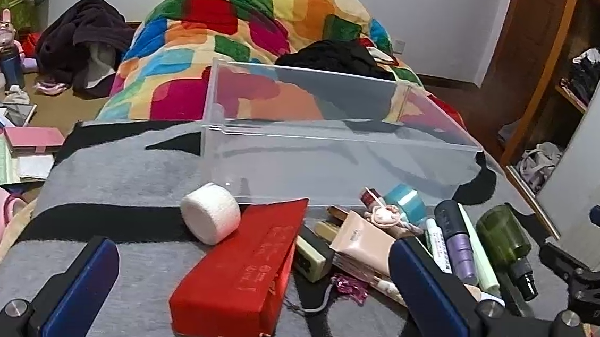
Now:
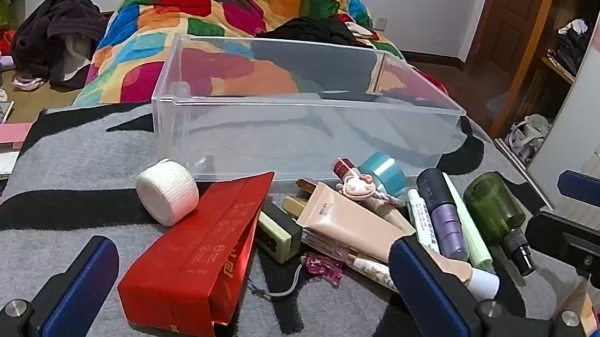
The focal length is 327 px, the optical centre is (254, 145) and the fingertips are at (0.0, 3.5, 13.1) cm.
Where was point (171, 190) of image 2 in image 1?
[218, 212]
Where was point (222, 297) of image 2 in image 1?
[268, 313]
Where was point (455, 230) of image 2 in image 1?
[467, 258]
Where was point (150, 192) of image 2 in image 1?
[196, 213]
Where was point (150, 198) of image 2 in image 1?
[195, 218]
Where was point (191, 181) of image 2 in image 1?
[235, 205]
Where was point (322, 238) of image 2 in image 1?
[351, 261]
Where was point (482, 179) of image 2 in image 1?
[494, 210]
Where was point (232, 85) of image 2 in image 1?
[258, 107]
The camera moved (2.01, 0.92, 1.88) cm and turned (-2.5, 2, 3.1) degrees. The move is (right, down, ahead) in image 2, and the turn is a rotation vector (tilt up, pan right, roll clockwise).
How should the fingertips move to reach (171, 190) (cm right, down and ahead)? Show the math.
In image 1: (218, 212)
Lens distortion: small
Without the rotation = (218, 212) rotated by (2.5, -2, -3.1) degrees = (210, 200)
Parallax in x = 210 - 171 = 39 px
Pixels from centre = 210 - 254 = -44 px
Depth = (focal length × move right - pixels from centre × move ahead) / parallax = (327 × 2.01 - (-44) × 1.88) / 39 = (657.27 - (-82.72)) / 39 = 739.99 / 39 = 19.0 cm
Right of the camera = (x - centre x) × depth / focal length = (171 - 254) × 19.0 / 327 = -4.8 cm
Down from the camera = (y - centre y) × depth / focal length = (190 - 145) × 19.0 / 327 = 2.6 cm
Offset = (right, down, depth) - fingertips = (-4.8, 2.6, 19.0) - (0.0, 3.5, 13.1) = (-4.8, -0.9, 5.9) cm
Would closing now pinch that exact spot? no
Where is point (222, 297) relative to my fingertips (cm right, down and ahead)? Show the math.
In image 1: (268, 313)
Lens distortion: too large to triangulate
Depth ≈ 13.5 cm
Right of the camera ≈ -1.4 cm
Down from the camera ≈ 6.8 cm
Offset = (right, down, depth) - fingertips = (-1.4, 6.8, 13.5) - (0.0, 3.5, 13.1) = (-1.4, 3.3, 0.4) cm
Would closing now pinch that exact spot? no
